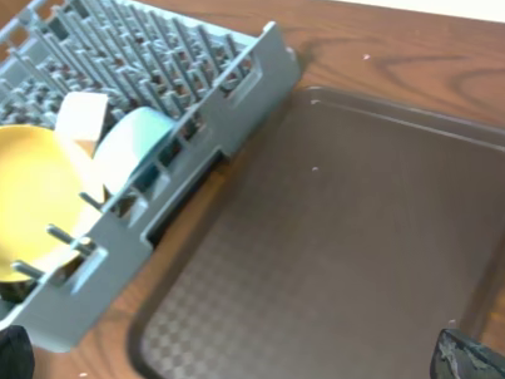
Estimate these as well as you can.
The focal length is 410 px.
Q1. The brown tray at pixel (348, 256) sideways from the fingers: how far?
Options: right 0.12 m | left 0.12 m
A1. right 0.12 m

Q2. How far does the hand need to go straight ahead to be even with the brown tray?
Options: 0.61 m | 1.30 m | 0.29 m | 0.14 m
A2. 0.29 m

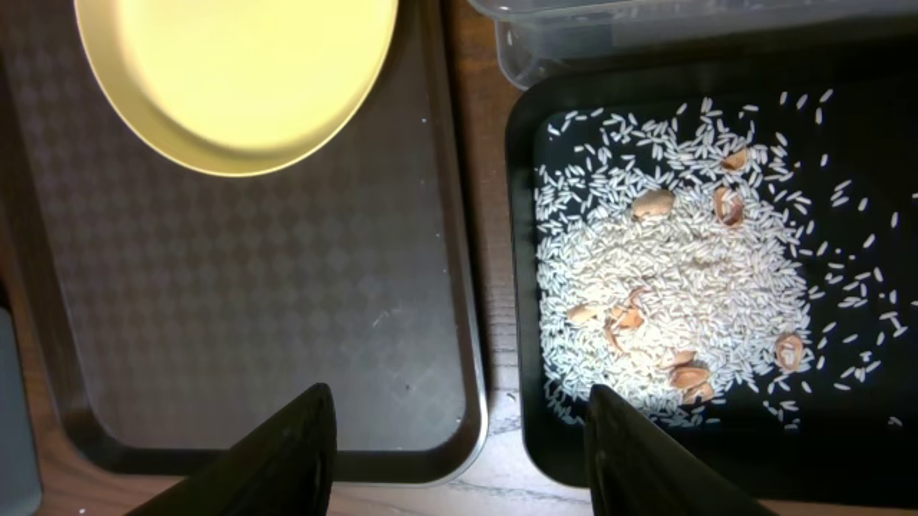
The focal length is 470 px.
Q3. The brown tray at pixel (227, 291) sideways from the fingers: how far?
Options: right 0.14 m | left 0.14 m
A3. left 0.14 m

Q4. How far does the hand need to go straight ahead to be even with the brown tray at pixel (227, 291)?
Options: 0.37 m | 0.18 m
A4. 0.18 m

